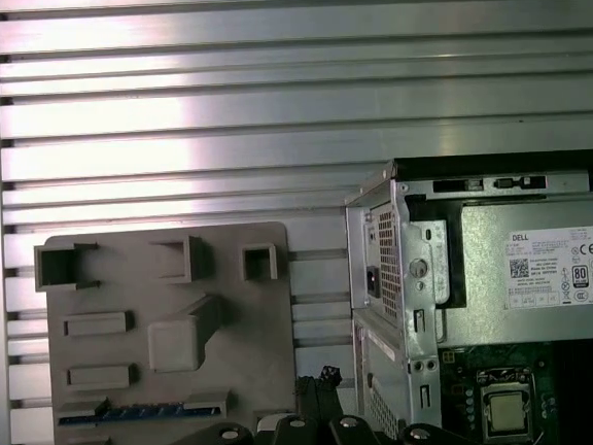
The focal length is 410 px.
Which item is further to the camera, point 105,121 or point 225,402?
point 105,121

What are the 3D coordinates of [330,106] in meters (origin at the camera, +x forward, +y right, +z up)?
(0.384, 0.032, 0.108)

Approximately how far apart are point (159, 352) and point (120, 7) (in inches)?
13.00

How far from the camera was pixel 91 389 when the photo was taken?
0.34m

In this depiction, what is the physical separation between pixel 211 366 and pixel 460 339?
8.90 inches

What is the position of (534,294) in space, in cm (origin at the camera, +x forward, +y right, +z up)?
(22.2, 13.0, -3.9)

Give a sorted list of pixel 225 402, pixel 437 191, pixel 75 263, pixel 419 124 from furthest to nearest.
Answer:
pixel 419 124 > pixel 75 263 > pixel 225 402 > pixel 437 191

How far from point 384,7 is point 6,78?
36.1cm

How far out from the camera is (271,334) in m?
0.36

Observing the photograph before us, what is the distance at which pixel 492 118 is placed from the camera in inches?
15.36

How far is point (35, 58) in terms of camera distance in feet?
1.24

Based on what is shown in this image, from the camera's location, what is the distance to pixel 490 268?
0.22m

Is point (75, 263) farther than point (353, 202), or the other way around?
point (75, 263)

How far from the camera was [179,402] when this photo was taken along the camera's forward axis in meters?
0.35

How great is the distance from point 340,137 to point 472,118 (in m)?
0.13

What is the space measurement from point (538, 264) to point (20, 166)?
0.42m

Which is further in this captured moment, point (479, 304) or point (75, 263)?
point (75, 263)

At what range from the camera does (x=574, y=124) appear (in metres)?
0.39

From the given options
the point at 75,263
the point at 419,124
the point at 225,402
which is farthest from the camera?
the point at 419,124

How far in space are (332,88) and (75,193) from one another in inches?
10.10

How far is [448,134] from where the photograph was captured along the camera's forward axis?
1.271 feet

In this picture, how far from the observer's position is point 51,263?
33.6 cm

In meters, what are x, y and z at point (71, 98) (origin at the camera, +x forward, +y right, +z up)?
(0.377, -0.209, 0.116)
